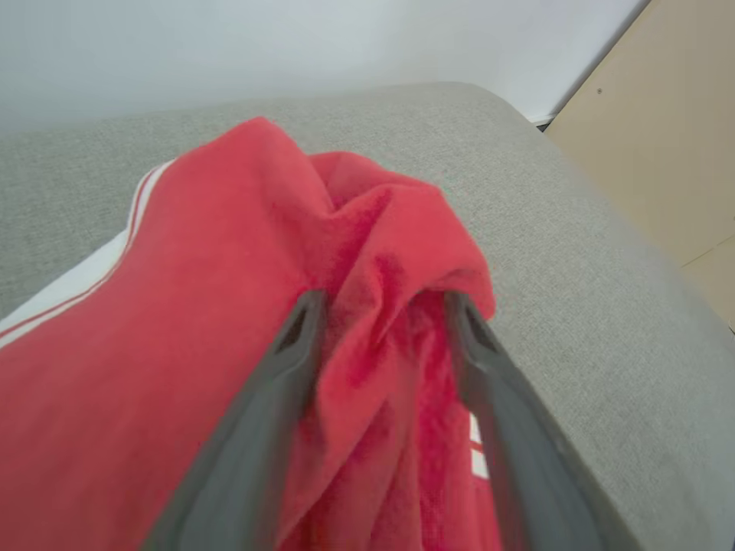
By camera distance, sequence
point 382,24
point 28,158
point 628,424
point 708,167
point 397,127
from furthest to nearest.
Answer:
point 708,167 > point 382,24 > point 397,127 > point 628,424 > point 28,158

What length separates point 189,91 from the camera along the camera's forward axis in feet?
1.383

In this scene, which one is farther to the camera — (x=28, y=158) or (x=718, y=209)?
(x=718, y=209)

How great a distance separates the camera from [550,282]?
1.004ft

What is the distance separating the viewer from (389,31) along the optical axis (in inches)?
20.31

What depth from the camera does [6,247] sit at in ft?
0.510

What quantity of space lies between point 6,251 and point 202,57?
336 mm

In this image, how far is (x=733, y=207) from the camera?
577 millimetres

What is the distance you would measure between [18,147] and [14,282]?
0.300 ft

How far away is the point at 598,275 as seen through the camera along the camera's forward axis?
1.058ft

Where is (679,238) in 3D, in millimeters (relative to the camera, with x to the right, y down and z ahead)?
(566, -68, 652)

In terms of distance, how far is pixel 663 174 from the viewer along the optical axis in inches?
25.46

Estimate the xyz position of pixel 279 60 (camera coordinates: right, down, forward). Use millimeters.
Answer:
(-108, -266, 465)

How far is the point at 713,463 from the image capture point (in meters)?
0.272

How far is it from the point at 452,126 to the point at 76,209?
350 mm

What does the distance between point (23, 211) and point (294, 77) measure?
409 millimetres

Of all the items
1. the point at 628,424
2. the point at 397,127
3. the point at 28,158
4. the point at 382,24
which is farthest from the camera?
the point at 382,24

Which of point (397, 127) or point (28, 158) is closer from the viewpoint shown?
point (28, 158)

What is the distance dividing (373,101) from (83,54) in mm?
267

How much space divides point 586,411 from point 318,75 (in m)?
0.507

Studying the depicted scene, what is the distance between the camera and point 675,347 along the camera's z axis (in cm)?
30.4

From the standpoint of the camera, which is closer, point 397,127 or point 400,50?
point 397,127

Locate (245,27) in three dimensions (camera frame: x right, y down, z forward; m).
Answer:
(-0.133, -0.271, 0.407)
